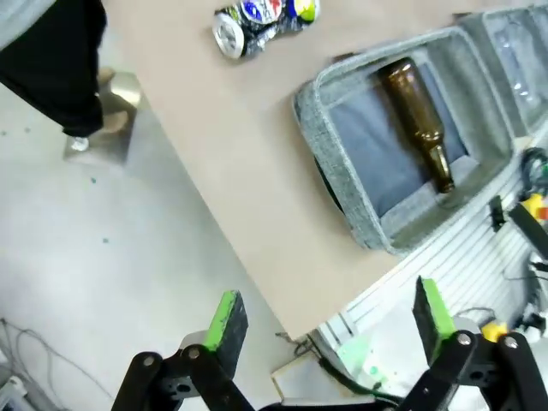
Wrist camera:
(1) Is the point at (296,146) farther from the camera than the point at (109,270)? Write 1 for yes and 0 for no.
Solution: 0
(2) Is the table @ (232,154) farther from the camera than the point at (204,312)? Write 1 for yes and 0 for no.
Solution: 0
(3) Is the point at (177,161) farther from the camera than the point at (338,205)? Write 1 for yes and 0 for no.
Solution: 1
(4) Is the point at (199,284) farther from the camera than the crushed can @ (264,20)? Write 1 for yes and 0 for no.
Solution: 1
